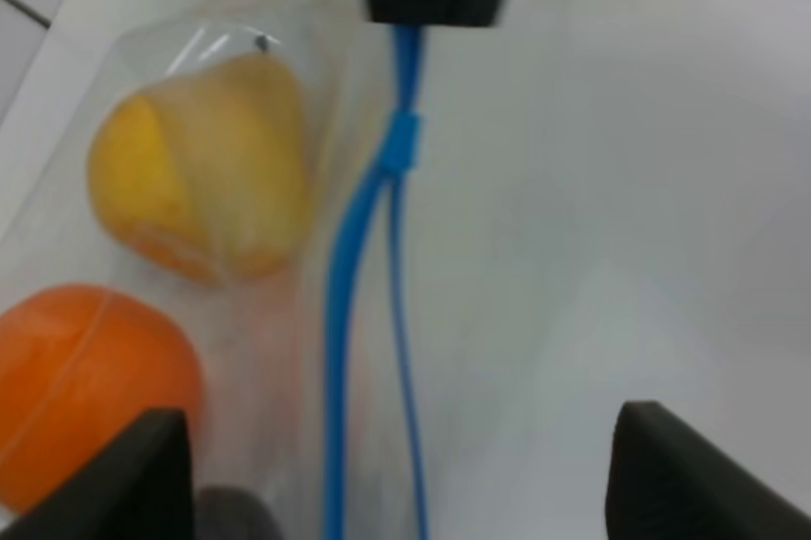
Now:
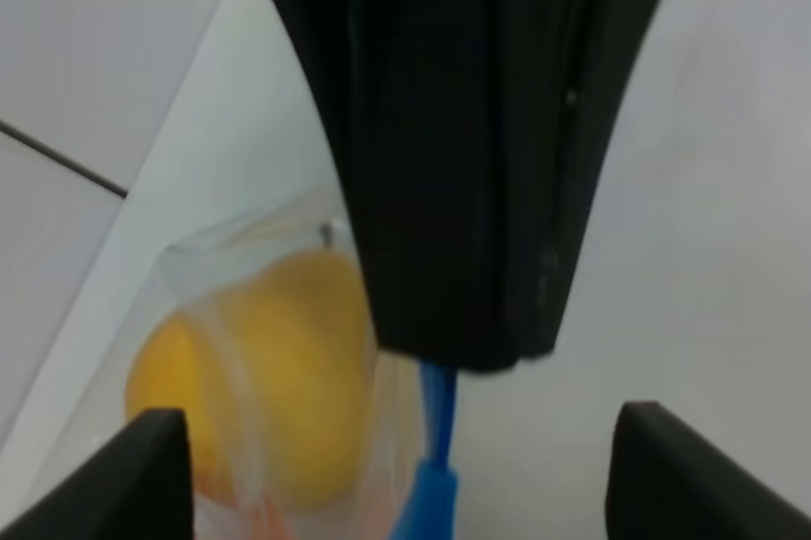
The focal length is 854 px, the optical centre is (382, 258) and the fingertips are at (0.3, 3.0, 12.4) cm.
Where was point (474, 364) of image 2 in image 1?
[441, 16]
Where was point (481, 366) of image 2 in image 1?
[447, 20]
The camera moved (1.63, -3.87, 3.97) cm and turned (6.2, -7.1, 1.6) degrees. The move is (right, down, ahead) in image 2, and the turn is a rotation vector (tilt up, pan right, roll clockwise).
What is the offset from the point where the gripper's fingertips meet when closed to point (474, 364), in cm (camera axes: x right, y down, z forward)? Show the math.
In image 1: (441, 16)
Lens distortion: small
Without the rotation = (441, 16) rotated by (-6.2, 7.1, -1.6) degrees = (541, 107)
Disparity in y = 107 - 364 = -257 px
Pixels from centre = 107 - 258 = -151 px
Depth = (focal length · move down - pixels from centre · move ahead) / disparity = (854 · (-3.87) - (-151) · 3.97) / (-257) = (-3304.98 - (-599.47)) / (-257) = -2705.51 / (-257) = 10.5 cm
Right of the camera = (x - centre x) · depth / focal length = (474 - 382) · 10.5 / 854 = 1.1 cm
Down from the camera = (y - centre y) · depth / focal length = (364 - 258) · 10.5 / 854 = 1.3 cm
Offset = (right, down, depth) - fingertips = (1.1, 1.3, 10.5) - (0.3, 3.0, 12.4) = (0.8, -1.7, -1.9) cm
Between the fingers? no
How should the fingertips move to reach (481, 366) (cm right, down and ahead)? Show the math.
In image 1: (447, 20)
Lens distortion: small
Without the rotation = (447, 20) rotated by (-6.2, 7.1, -1.6) degrees = (547, 111)
Disparity in y = 111 - 366 = -255 px
Pixels from centre = 111 - 258 = -147 px
Depth = (focal length · move down - pixels from centre · move ahead) / disparity = (854 · (-3.87) - (-147) · 3.97) / (-255) = (-3304.98 - (-583.59)) / (-255) = -2721.39 / (-255) = 10.7 cm
Right of the camera = (x - centre x) · depth / focal length = (481 - 382) · 10.7 / 854 = 1.2 cm
Down from the camera = (y - centre y) · depth / focal length = (366 - 258) · 10.7 / 854 = 1.4 cm
Offset = (right, down, depth) - fingertips = (1.2, 1.4, 10.7) - (0.3, 3.0, 12.4) = (0.9, -1.6, -1.7) cm
Between the fingers? no
